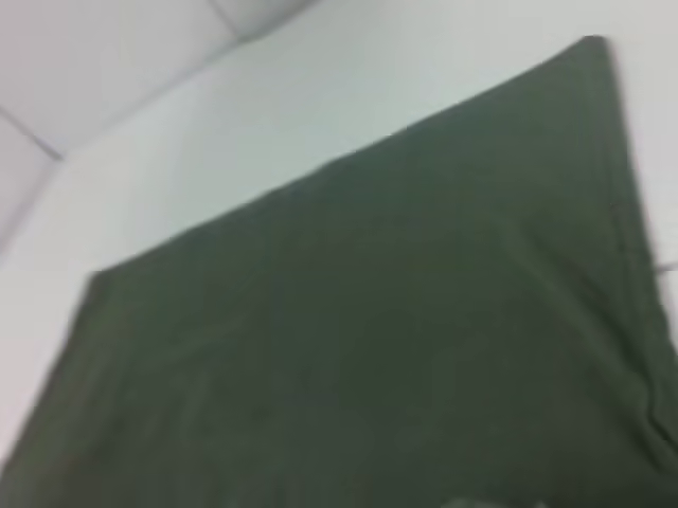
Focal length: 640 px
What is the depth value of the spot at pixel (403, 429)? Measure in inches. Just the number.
13.0

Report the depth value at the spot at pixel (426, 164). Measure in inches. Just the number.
18.5

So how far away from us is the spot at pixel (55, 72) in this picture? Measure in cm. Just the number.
93.0

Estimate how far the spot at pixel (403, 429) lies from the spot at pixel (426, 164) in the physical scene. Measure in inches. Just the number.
8.3

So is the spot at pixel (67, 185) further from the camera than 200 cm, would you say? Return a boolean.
False

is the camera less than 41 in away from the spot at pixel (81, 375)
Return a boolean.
True

